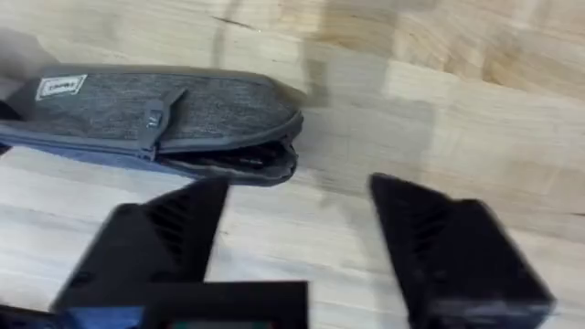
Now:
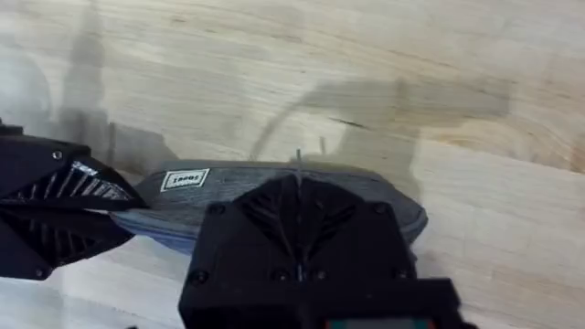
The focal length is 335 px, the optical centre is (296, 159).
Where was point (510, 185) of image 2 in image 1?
[390, 85]
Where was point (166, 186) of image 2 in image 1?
[42, 95]
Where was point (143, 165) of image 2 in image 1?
[22, 71]
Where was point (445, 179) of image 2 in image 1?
[331, 81]
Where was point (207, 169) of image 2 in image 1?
[83, 75]
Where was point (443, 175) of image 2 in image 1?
[329, 77]
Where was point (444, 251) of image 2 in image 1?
[330, 148]
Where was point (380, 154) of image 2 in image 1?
[268, 57]
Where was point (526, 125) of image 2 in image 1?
[409, 25]
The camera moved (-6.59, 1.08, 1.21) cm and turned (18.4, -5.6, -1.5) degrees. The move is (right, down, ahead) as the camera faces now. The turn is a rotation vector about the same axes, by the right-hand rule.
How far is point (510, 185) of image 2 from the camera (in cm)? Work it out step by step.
In image 1: (390, 85)
Lens distortion: small
Without the rotation = (390, 85) rotated by (-18.4, 5.6, 1.5) degrees = (425, 196)
Disparity in x = 425 - 510 = -85 px
Pixels from centre = 425 - 296 = 129 px
Depth = (focal length · move right - pixels from centre · move ahead) / disparity = (335 · (-6.59) - 129 · 1.21) / (-85) = (-2207.65 - 156.09) / (-85) = -2363.74 / (-85) = 27.8 cm
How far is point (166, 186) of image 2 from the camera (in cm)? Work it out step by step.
In image 1: (42, 95)
Lens distortion: small
Without the rotation = (42, 95) rotated by (-18.4, 5.6, 1.5) degrees = (93, 199)
Disparity in x = 93 - 166 = -73 px
Pixels from centre = 93 - 296 = -203 px
Depth = (focal length · move right - pixels from centre · move ahead) / disparity = (335 · (-6.59) - (-203) · 1.21) / (-73) = (-2207.65 - (-245.63)) / (-73) = -1962.02 / (-73) = 26.9 cm
